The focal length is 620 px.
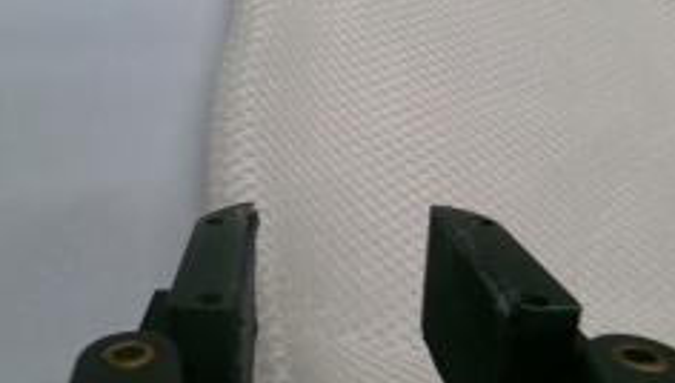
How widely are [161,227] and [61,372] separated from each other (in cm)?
4.4

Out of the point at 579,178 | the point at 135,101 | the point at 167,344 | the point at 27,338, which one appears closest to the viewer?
the point at 167,344

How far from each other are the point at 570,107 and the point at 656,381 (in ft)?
0.632

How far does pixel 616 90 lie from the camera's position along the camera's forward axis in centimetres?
26.9

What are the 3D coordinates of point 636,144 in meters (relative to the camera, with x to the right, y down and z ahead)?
(0.114, -0.017, 0.253)

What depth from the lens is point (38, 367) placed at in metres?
0.127

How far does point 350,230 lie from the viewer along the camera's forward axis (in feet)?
0.581

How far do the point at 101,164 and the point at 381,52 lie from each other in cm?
10.8

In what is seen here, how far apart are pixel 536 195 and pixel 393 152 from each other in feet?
0.179

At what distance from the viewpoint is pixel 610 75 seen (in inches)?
10.75

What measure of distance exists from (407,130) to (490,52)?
6.1 cm

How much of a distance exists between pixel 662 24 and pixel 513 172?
5.37 inches

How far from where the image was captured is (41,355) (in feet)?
0.422

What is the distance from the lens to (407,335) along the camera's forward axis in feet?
0.549

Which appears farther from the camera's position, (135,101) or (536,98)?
(536,98)

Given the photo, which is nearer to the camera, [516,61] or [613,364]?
[613,364]

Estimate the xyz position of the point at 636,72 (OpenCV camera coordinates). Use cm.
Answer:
(12.5, -4.9, 27.9)

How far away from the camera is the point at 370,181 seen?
19.0 cm

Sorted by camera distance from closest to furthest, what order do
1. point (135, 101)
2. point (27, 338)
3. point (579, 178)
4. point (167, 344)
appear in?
1. point (167, 344)
2. point (27, 338)
3. point (135, 101)
4. point (579, 178)

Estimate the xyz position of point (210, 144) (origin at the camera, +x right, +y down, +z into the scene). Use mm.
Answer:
(-36, -13, 174)

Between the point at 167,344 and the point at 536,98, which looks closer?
the point at 167,344

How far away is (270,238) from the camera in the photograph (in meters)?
0.164

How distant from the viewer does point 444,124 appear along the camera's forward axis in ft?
0.711
